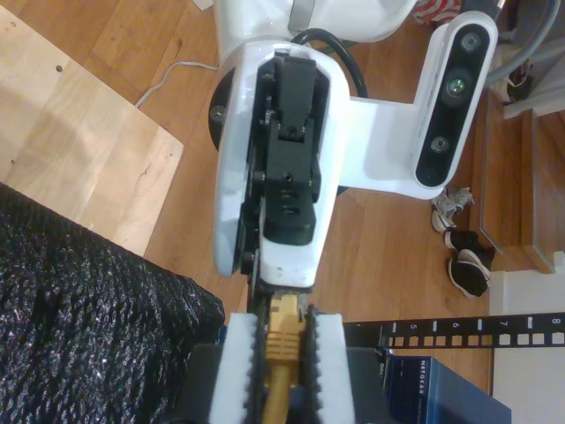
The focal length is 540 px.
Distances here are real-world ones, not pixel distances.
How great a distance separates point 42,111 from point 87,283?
8.14 inches

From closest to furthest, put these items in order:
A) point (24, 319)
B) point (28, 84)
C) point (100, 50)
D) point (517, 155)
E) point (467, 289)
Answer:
point (24, 319) → point (28, 84) → point (100, 50) → point (467, 289) → point (517, 155)

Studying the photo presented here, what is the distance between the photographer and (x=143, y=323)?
1.701ft

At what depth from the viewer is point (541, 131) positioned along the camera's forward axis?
307.1 cm

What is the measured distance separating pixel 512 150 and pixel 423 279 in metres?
1.009

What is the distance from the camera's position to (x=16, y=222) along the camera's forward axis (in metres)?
0.443

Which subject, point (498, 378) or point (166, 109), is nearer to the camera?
point (166, 109)

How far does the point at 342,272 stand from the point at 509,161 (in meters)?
1.447

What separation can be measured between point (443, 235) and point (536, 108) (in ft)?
3.459

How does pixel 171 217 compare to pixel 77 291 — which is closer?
pixel 77 291

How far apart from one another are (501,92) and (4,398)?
332.0 cm

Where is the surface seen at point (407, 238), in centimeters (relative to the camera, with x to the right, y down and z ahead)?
(55.7, 13.1, 253.3)

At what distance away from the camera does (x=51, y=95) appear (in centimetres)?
58.1

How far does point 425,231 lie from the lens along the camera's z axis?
268.0 centimetres

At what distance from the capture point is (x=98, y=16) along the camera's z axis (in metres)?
1.475

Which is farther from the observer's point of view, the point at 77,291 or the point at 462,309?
the point at 462,309

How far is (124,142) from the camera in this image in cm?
64.3

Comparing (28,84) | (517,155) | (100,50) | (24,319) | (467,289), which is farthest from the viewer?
(517,155)

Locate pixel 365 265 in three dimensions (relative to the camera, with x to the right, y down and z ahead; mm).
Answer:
(316, 229, 2236)

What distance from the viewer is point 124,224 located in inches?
24.59

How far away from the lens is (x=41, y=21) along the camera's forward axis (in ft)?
4.421

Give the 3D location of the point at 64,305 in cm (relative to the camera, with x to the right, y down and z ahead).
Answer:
(-19.2, 8.1, 46.3)

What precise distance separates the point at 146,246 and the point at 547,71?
126.77 inches
